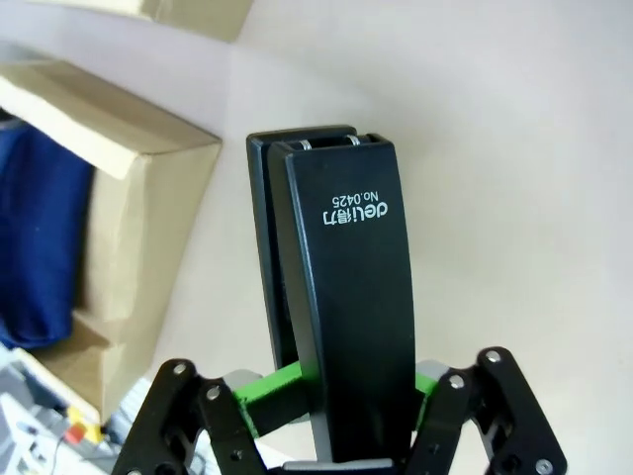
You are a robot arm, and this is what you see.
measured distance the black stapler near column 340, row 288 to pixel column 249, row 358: 21.7 centimetres
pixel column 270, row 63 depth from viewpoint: 20.0 centimetres
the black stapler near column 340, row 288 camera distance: 9.2 centimetres
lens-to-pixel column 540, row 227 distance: 20.2 centimetres
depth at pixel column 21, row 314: 22.5 centimetres
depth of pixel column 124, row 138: 15.6 centimetres
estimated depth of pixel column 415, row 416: 10.6 centimetres
